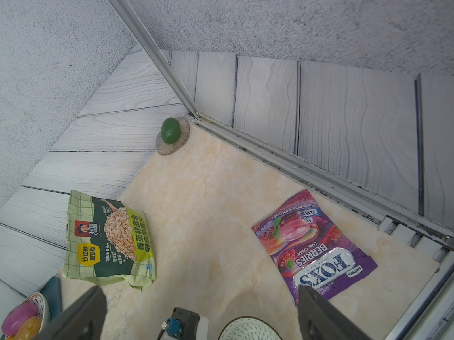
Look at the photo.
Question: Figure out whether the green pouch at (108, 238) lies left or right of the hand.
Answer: left

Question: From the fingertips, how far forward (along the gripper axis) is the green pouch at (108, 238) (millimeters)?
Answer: 254 mm

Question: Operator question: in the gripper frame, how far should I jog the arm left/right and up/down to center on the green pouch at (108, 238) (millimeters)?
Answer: 211 mm to the left, 205 mm down

